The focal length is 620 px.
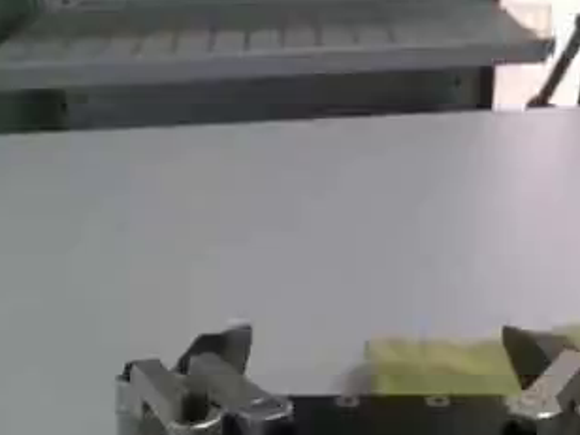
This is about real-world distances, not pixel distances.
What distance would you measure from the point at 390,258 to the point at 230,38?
75.5cm

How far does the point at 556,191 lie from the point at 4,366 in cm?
33.2

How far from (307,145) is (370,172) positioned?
2.59 inches

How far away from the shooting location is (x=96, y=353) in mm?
295

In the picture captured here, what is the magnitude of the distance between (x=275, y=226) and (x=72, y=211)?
136 mm

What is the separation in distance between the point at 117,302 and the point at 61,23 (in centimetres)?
95.3

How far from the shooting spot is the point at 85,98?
128.4cm

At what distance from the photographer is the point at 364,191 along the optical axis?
1.360 feet

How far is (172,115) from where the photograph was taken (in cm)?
130.5

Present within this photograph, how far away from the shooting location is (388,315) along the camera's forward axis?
11.93 inches

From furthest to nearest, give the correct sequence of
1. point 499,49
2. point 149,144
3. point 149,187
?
point 499,49
point 149,144
point 149,187

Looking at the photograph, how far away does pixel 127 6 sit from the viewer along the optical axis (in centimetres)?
121.3

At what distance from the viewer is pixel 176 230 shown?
0.38 meters

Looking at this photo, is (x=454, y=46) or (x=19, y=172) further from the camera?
(x=454, y=46)

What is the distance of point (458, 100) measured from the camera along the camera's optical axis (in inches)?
51.39

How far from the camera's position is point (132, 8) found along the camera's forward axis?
119.8 cm

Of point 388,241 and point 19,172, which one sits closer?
point 388,241

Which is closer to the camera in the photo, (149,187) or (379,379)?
(379,379)

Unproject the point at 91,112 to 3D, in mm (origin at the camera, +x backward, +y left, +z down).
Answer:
(-1297, 402, -217)

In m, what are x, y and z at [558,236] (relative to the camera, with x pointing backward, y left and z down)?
(-0.352, -0.157, 0.011)

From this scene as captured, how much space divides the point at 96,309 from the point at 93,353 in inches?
1.32

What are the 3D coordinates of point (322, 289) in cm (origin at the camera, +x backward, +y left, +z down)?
(-32.4, -1.8, 3.7)

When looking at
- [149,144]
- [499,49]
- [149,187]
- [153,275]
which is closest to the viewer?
[153,275]
